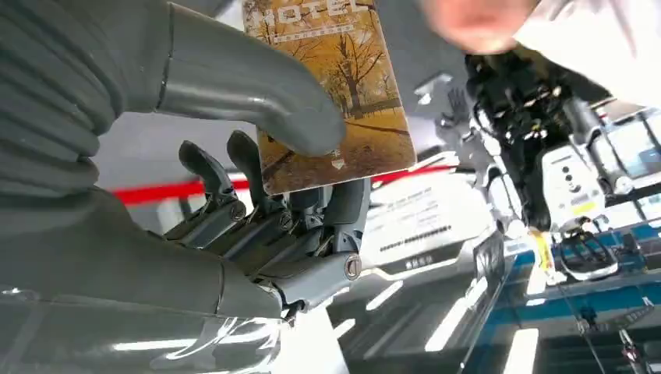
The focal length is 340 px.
Prompt: Any idea how far the point at <549, 159> is from the point at <561, 160>? I need it in m.
Response: 0.05

Prompt: Which lies at a shorter distance from the camera: the point at <549, 159> or the point at <624, 262>?
Response: point at <549, 159>

Prompt: Give me the range from the camera to the point at <422, 157>. I need it in m.
Response: 7.41

Prompt: the depth at the point at <582, 206>? I need it in m.
Response: 1.56

